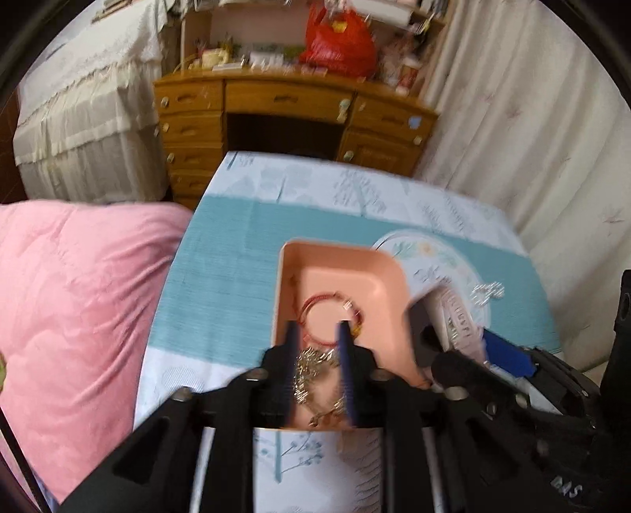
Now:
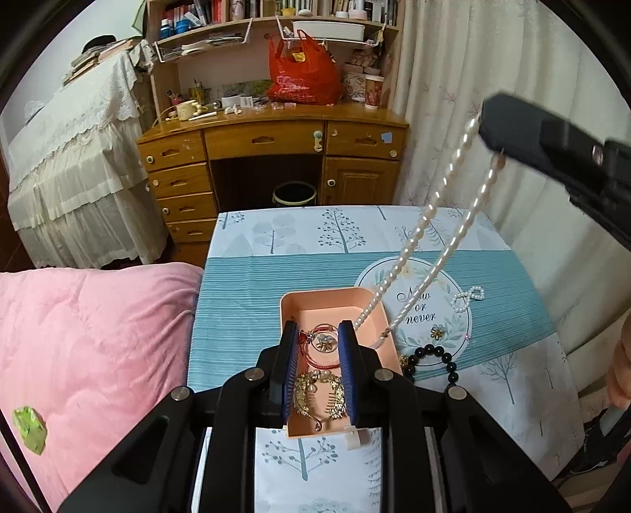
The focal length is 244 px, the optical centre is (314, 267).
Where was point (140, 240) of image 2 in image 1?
[139, 186]
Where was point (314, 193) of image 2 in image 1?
hidden
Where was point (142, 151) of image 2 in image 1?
[158, 93]
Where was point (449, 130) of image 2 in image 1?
[481, 128]
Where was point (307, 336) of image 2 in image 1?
[308, 302]
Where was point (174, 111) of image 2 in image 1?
[199, 59]
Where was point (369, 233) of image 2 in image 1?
[390, 202]
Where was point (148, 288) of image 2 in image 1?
[133, 227]
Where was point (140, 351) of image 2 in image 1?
[111, 294]
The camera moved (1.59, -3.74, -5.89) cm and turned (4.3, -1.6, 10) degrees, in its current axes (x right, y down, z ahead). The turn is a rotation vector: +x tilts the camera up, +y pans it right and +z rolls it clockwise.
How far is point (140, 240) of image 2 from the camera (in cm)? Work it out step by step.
Same point in image 1: (139, 186)
Lens distortion: too large to triangulate
Estimated depth ≈ 100.9 cm
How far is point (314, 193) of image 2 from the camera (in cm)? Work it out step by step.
Same point in image 1: hidden, so can't triangulate
Estimated depth ≈ 126.2 cm
